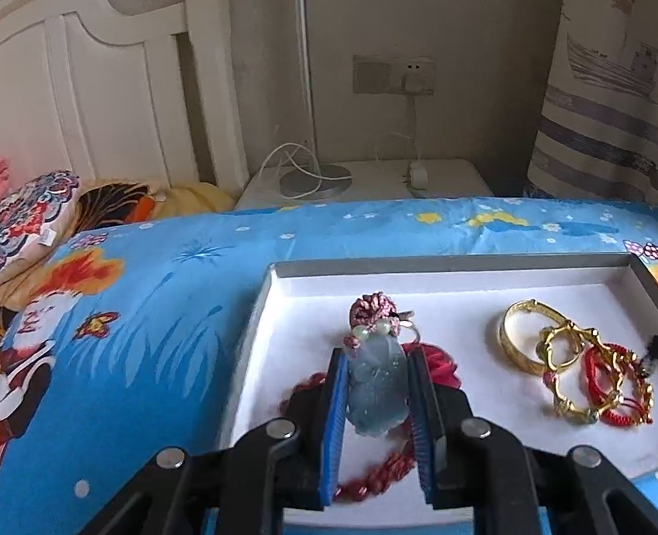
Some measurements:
Question: Depth estimate for the spot at pixel (531, 318), please. (in mm) Leave out the unit.
Answer: 224

Question: Which is closer: the spot at pixel (545, 482), the spot at pixel (113, 146)?
Answer: spot at pixel (545, 482)

Question: Give the depth of the spot at pixel (191, 133) relative to the camera. (in mm) Leave out the unit.
Answer: 783

Question: farther from camera: the spot at pixel (283, 5) than the spot at pixel (595, 126)?
Answer: yes

